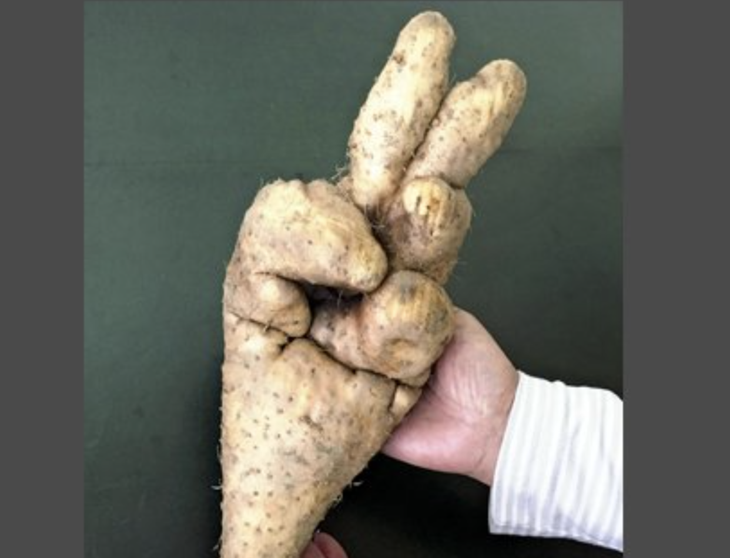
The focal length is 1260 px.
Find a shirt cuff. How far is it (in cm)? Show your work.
Position in the image: (561, 464)
Edges: (559, 536), (562, 383)
Span in the image = sqrt((562 - 559)^2 + (536 - 383)^2) = 153 px
Actual span: about 9.5 cm
Distance = focal length * actual span / span in the image = 1260 * 9.5 / 153 = 78.2 cm
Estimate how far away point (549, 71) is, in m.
0.989
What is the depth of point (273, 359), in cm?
74.5
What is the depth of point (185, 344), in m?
0.856
